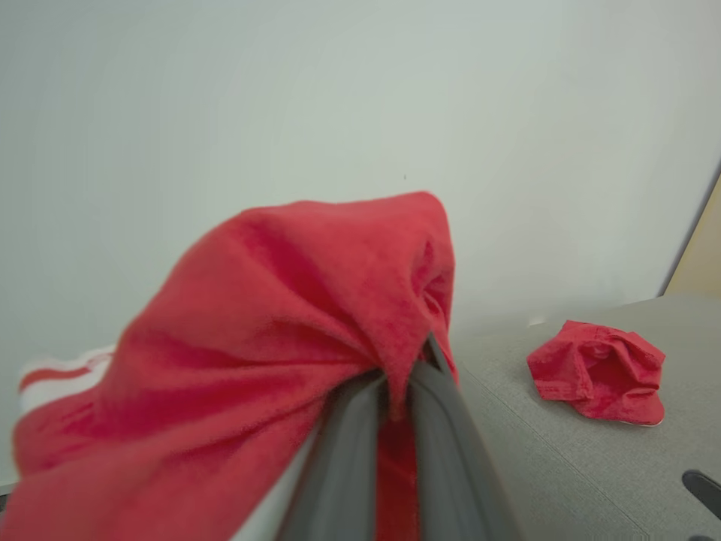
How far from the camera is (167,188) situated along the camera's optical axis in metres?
0.561

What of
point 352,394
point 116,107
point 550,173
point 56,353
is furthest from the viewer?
point 550,173

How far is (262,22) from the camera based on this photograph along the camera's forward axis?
20.91 inches

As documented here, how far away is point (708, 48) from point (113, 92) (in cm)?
146.5

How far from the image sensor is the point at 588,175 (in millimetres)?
958

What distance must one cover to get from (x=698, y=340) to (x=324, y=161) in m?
0.809

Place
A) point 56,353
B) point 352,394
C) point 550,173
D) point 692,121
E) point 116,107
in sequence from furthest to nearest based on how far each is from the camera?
1. point 692,121
2. point 550,173
3. point 56,353
4. point 116,107
5. point 352,394

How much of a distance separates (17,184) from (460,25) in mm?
718

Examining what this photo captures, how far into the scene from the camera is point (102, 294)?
1.896 feet

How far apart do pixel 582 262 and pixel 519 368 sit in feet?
2.342

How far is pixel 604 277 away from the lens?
4.014 feet

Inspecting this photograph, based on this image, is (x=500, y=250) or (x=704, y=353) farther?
(x=500, y=250)

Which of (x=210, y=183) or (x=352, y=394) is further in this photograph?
(x=210, y=183)

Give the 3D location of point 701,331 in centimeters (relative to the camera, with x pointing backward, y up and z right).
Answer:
(-69.8, -12.8, 71.8)

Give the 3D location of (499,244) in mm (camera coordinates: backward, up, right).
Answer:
(-916, 66, 357)

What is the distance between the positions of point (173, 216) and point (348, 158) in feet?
0.987

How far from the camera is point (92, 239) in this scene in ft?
1.787

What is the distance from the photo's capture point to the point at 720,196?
1237mm

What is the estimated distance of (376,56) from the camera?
61.4cm

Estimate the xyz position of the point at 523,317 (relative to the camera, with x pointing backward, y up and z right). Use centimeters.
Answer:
(-108.4, -14.4, 49.9)

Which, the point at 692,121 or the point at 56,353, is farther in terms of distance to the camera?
the point at 692,121

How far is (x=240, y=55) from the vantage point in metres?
0.536
